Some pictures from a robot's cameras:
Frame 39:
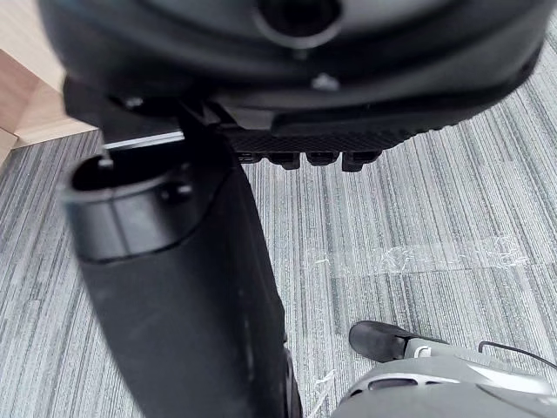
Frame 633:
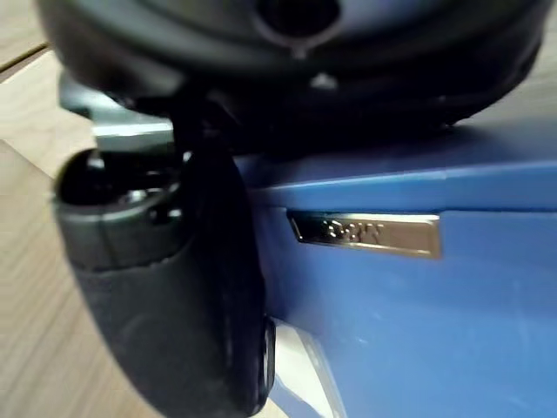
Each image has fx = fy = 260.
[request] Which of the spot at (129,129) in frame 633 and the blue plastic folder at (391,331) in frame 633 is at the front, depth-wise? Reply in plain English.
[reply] When the spot at (129,129) in frame 633 and the blue plastic folder at (391,331) in frame 633 are compared by distance to the camera, the closer is the spot at (129,129) in frame 633.
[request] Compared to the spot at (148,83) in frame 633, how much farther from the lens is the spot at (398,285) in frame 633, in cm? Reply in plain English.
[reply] The offset in depth of the spot at (398,285) in frame 633 relative to the spot at (148,83) in frame 633 is 2.5 cm.
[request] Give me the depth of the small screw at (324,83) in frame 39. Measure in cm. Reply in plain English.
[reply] Seen from the camera, the small screw at (324,83) in frame 39 lies at a depth of 4.3 cm.
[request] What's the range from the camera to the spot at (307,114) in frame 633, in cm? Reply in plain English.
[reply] The distance from the camera to the spot at (307,114) in frame 633 is 6.0 cm.
